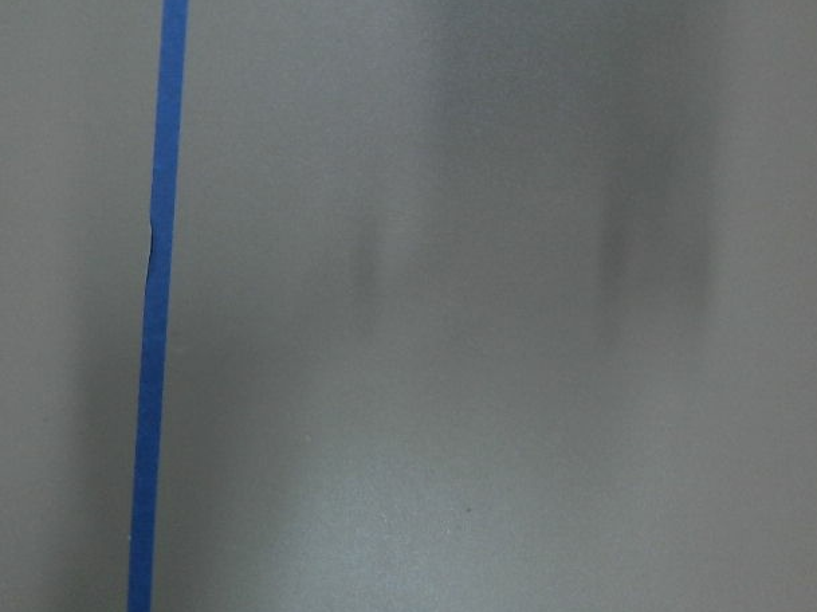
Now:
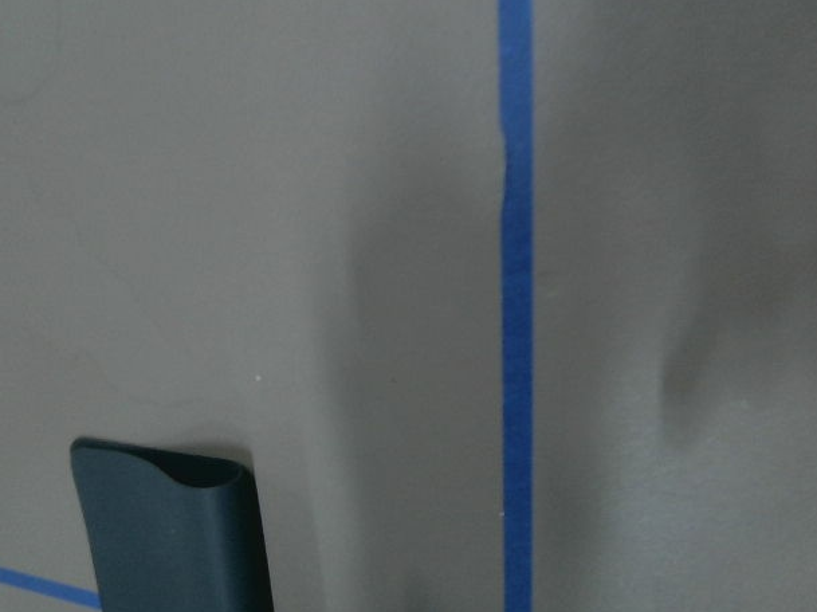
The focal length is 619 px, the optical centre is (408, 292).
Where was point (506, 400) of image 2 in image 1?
[139, 436]
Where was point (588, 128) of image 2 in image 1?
[211, 230]
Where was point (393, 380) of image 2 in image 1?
[45, 418]
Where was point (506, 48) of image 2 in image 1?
[157, 166]
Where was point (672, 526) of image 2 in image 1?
[261, 539]
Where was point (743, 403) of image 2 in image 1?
[310, 437]
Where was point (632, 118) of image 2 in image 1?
[241, 227]
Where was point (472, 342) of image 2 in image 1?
[115, 387]
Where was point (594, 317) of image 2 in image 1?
[210, 369]
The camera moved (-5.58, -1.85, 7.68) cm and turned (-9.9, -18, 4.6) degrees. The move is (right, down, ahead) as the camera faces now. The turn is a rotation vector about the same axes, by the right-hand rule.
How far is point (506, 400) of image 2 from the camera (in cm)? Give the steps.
Same point in image 1: (139, 436)
Lens distortion: small
Without the rotation = (139, 436) rotated by (9.9, 18, -4.6) degrees = (359, 331)
Disparity in x = 359 − 506 = -147 px
Pixels from centre = 359 − 408 = -49 px
Depth = (focal length × move right − pixels from centre × move ahead) ÷ disparity = (619 × (-5.58) − (-49) × 7.68) ÷ (-147) = (-3454.02 − (-376.32)) ÷ (-147) = -3077.7 ÷ (-147) = 20.9 cm
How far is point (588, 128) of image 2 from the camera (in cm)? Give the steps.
Same point in image 1: (211, 230)
Lens distortion: small
Without the rotation = (211, 230) rotated by (9.9, 18, -4.6) degrees = (401, 132)
Disparity in x = 401 − 588 = -187 px
Pixels from centre = 401 − 408 = -7 px
Depth = (focal length × move right − pixels from centre × move ahead) ÷ disparity = (619 × (-5.58) − (-7) × 7.68) ÷ (-187) = (-3454.02 − (-53.76)) ÷ (-187) = -3400.26 ÷ (-187) = 18.2 cm
